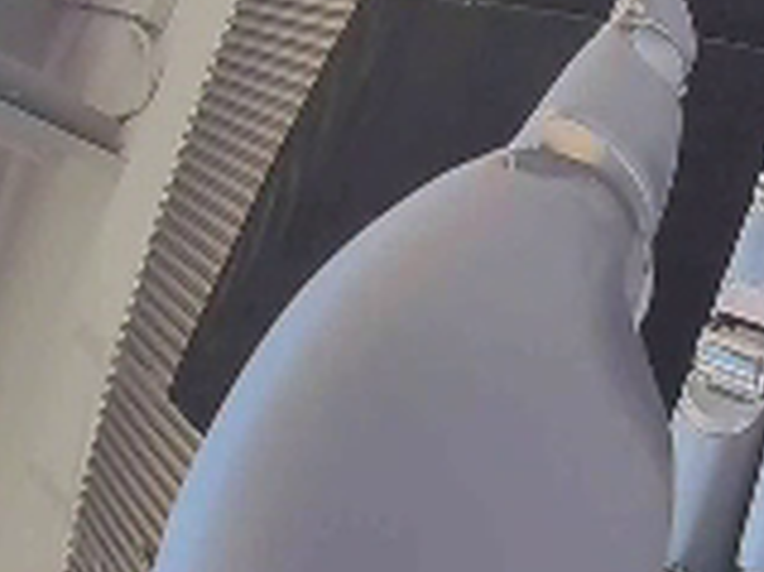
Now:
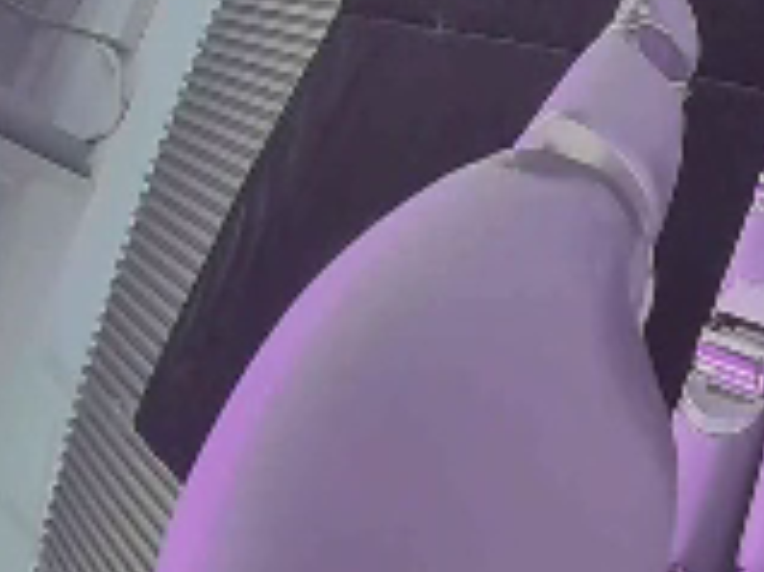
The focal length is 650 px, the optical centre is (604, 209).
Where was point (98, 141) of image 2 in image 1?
[128, 119]
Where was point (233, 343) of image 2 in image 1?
[266, 313]
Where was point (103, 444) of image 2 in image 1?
[137, 416]
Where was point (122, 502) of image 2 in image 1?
[157, 472]
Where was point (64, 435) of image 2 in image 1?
[98, 408]
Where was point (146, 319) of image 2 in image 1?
[180, 292]
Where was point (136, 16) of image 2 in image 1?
out of view
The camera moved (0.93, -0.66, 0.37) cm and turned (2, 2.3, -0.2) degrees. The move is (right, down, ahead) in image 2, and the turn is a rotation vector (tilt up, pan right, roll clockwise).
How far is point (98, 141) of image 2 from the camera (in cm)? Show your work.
Match in image 1: (128, 119)
Lens distortion: too large to triangulate
Depth by eye ≈ 151.8 cm
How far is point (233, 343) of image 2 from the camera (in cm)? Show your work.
Match in image 1: (266, 313)
Lens distortion: too large to triangulate
Depth by eye ≈ 104.6 cm
